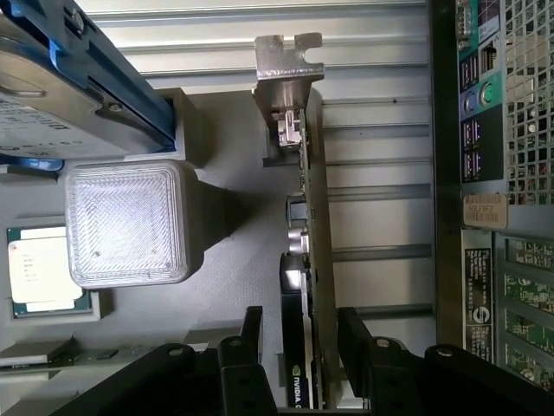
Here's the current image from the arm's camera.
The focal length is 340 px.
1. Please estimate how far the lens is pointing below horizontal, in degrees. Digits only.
87
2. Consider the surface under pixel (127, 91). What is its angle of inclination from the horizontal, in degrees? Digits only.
88
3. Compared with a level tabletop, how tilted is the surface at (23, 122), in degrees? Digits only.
88
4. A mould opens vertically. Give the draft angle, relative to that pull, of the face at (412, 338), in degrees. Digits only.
90
